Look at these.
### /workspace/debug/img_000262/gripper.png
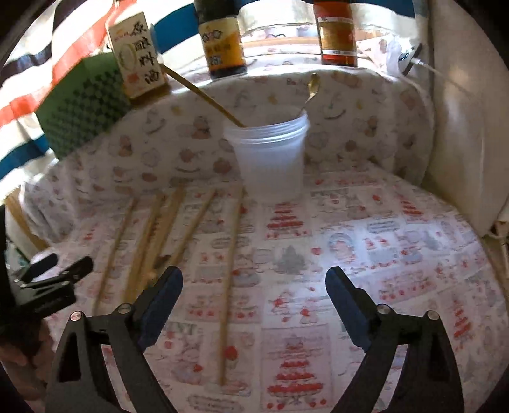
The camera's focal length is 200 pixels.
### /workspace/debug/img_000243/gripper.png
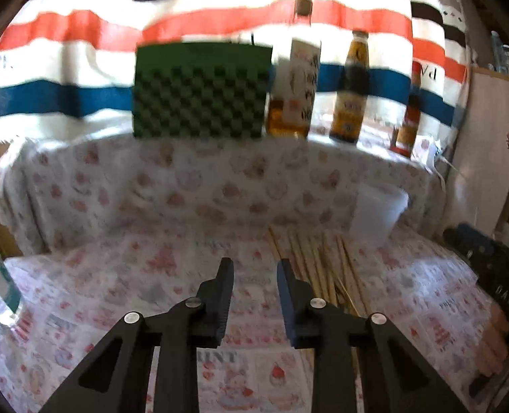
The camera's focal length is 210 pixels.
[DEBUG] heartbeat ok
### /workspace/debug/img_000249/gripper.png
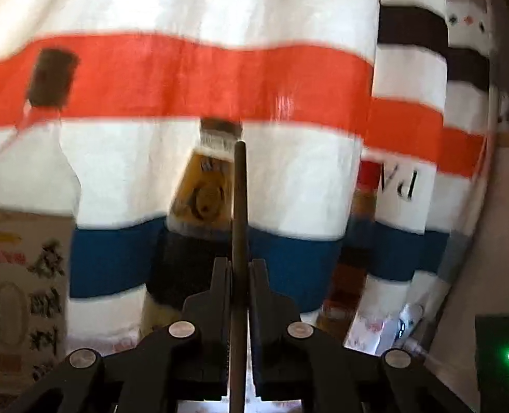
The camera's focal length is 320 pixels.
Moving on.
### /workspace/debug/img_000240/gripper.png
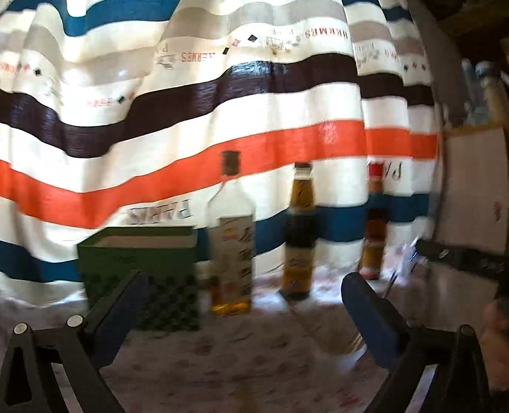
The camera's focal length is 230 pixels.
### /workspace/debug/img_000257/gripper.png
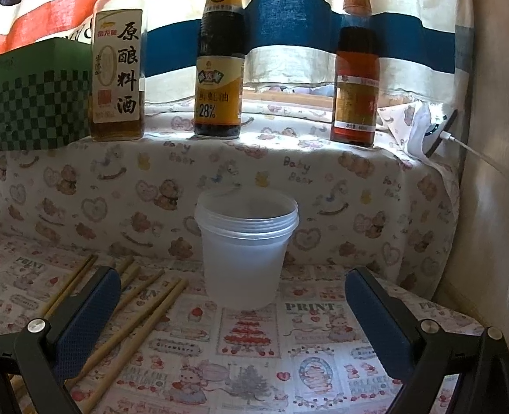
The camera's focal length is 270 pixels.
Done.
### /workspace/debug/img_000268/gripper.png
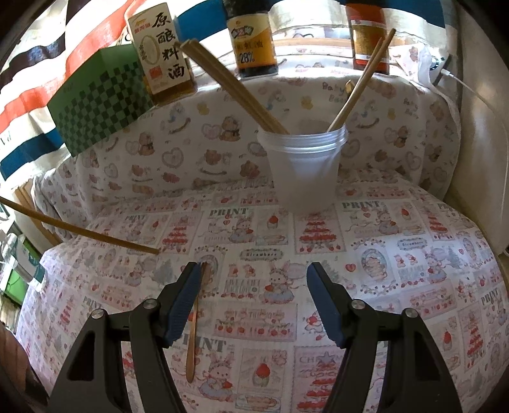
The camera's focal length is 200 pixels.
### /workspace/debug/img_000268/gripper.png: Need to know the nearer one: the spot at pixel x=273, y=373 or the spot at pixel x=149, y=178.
The spot at pixel x=273, y=373

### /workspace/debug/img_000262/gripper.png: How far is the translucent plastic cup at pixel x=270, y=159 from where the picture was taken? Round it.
Around 0.20 m

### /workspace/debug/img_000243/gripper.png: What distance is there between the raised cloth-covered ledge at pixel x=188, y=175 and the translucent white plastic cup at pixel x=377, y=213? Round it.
Around 0.29 m

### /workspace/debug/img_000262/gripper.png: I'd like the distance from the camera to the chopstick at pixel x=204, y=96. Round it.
Around 0.19 m

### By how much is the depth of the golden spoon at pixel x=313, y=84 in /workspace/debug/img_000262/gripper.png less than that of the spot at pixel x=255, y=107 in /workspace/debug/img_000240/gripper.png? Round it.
0.17 m

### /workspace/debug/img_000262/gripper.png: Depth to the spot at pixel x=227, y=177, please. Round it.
Around 0.30 m

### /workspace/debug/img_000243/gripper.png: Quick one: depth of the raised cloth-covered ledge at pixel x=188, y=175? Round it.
Around 0.28 m

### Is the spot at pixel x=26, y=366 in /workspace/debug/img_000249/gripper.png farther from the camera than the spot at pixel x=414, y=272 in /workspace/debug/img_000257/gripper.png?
No

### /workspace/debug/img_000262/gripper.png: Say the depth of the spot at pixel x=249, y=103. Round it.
Around 0.23 m

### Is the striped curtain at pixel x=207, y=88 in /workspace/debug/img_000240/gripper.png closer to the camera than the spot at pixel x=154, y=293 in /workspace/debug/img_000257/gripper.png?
No

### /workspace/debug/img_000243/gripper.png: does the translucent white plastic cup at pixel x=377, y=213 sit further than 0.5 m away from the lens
No

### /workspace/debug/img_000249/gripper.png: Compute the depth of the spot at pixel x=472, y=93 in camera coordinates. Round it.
Around 0.34 m

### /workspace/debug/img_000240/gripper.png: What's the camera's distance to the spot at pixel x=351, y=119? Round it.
Around 0.34 m

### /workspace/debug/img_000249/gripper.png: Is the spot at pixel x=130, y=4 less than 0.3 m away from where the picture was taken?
Yes

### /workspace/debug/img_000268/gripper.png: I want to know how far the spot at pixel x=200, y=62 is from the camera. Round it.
Around 0.09 m

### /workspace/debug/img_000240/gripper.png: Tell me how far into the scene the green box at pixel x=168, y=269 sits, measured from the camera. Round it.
Around 0.27 m

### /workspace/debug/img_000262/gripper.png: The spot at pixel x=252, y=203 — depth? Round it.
Around 0.25 m

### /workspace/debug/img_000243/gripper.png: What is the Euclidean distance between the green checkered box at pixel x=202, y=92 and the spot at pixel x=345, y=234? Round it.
Around 0.32 m

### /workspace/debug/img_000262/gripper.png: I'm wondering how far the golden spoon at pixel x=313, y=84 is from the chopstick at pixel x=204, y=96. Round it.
Around 0.13 m

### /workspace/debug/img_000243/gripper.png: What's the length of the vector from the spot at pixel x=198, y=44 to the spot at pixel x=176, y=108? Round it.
Around 0.09 m

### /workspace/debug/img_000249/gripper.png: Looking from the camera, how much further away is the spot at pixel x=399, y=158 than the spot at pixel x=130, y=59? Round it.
Around 0.14 m

